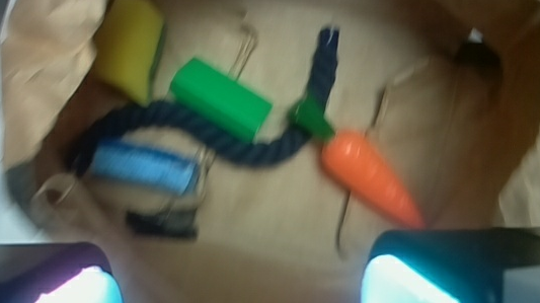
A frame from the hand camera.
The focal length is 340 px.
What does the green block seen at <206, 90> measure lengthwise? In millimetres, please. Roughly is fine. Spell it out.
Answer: Sixty millimetres
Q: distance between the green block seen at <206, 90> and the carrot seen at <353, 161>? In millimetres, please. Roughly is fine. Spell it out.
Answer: Ninety-nine millimetres
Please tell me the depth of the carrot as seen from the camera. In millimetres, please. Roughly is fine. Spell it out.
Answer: Two hundred one millimetres
